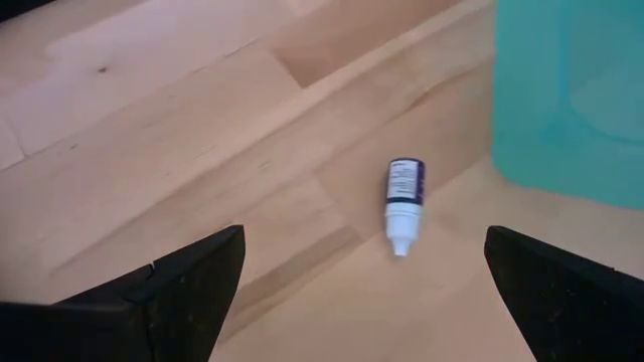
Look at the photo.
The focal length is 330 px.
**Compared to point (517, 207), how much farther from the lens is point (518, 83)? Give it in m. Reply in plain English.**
From the viewpoint, point (518, 83) is farther than point (517, 207) by approximately 0.026 metres.

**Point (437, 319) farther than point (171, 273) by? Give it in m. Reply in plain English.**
Relative to point (171, 273), point (437, 319) is further back by 0.080 metres.

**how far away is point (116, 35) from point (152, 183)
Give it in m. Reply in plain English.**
The straight-line distance between point (152, 183) and point (116, 35) is 0.100 metres.

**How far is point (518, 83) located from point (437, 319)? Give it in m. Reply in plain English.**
Measured in 3D, the distance from point (518, 83) to point (437, 319) is 0.147 metres.

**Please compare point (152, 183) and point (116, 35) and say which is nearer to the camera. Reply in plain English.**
Between point (152, 183) and point (116, 35), the lens is nearest to point (152, 183).

